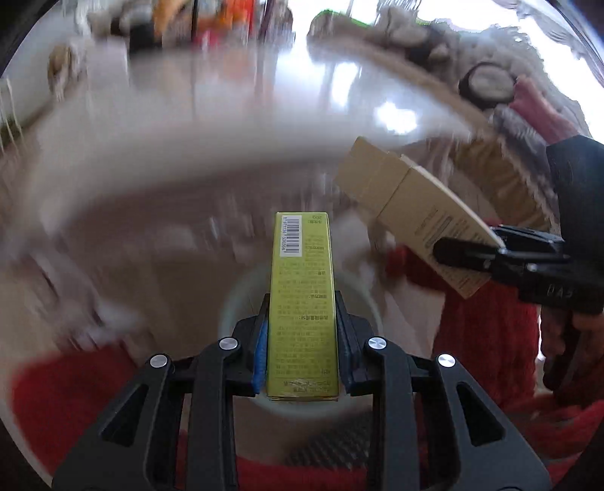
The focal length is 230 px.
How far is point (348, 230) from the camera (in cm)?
74.5
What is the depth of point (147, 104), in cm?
14.7
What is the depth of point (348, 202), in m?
0.325
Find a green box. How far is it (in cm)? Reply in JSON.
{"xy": [302, 343], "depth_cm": 8.4}
